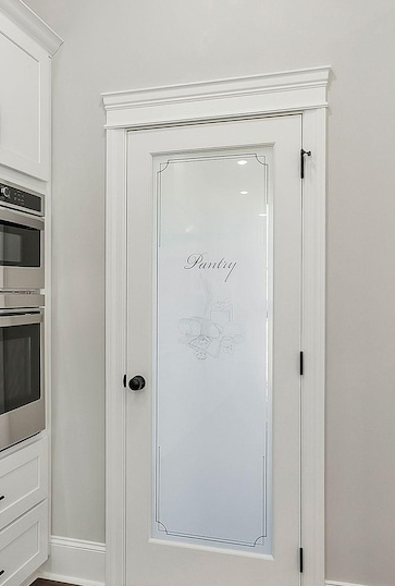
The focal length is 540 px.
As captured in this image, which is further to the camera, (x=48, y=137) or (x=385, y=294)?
(x=48, y=137)

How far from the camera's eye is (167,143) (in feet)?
7.44

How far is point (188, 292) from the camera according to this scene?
2.26 m

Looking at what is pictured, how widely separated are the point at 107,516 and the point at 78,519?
0.16 m

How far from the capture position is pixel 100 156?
2.39 m

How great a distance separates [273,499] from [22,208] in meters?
1.54

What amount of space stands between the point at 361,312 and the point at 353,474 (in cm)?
62

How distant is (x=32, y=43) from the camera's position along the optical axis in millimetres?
2288

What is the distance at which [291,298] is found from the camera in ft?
6.95

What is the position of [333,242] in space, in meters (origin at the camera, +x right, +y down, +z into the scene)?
(0.52, -0.20, 2.08)

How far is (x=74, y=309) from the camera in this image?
2.44 m

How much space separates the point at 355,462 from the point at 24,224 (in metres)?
1.61

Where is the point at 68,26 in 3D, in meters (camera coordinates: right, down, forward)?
(-0.58, -1.20, 2.44)

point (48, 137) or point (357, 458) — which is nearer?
point (357, 458)

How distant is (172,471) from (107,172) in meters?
1.30

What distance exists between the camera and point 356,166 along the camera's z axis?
2.04m

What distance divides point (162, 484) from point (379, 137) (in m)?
1.64

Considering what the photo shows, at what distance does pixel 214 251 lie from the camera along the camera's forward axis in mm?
2225

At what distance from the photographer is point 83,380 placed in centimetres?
243

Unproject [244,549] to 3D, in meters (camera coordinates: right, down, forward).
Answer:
(0.19, 1.02, 2.20)
